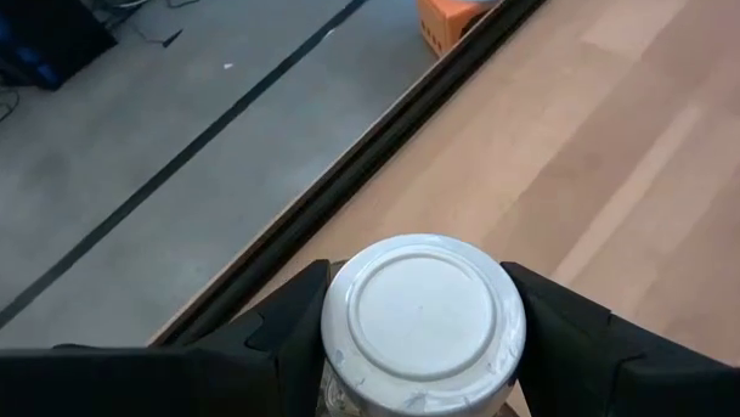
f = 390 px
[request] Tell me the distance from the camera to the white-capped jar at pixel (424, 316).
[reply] Roughly 0.09 m.
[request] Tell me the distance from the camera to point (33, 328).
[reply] Roughly 1.43 m.
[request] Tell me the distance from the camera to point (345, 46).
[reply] Roughly 1.81 m.
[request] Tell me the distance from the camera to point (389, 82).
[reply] Roughly 1.63 m.
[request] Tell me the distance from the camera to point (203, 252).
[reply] Roughly 1.42 m.
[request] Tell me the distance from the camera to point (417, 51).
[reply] Roughly 1.68 m.
